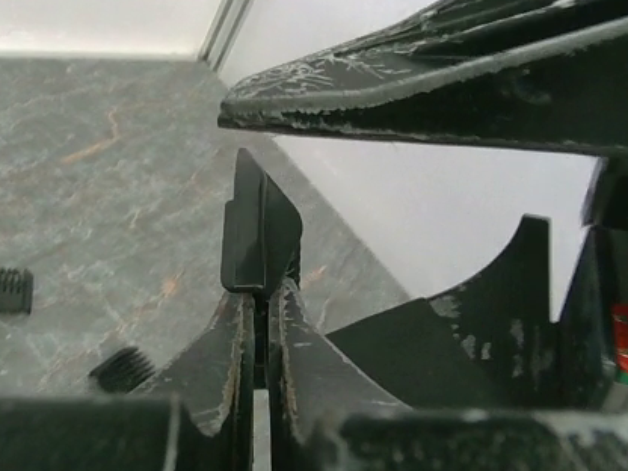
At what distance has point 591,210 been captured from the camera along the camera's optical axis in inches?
6.52

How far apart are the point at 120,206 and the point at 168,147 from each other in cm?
12.4

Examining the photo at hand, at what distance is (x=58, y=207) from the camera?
1.671ft

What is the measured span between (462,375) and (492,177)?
1.654ft

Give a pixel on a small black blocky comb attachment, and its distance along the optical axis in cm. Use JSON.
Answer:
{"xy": [260, 227], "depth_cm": 13.2}

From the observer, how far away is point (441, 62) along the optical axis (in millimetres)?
115

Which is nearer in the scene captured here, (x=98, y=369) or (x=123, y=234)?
(x=98, y=369)

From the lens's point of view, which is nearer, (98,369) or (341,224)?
(98,369)

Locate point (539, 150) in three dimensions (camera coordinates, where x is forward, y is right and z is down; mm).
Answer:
(105, 39, -15)

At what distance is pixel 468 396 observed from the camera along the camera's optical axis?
164 millimetres

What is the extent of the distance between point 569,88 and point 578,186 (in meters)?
0.540

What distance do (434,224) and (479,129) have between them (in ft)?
1.975

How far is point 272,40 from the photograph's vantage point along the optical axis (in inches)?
31.27

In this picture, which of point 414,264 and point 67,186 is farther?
point 414,264

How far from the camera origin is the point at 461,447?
33 millimetres

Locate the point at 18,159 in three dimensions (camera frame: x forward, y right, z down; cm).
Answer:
(52.6, -27.3, -7.1)

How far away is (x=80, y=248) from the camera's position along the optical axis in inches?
19.36

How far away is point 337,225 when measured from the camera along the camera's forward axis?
0.703 metres
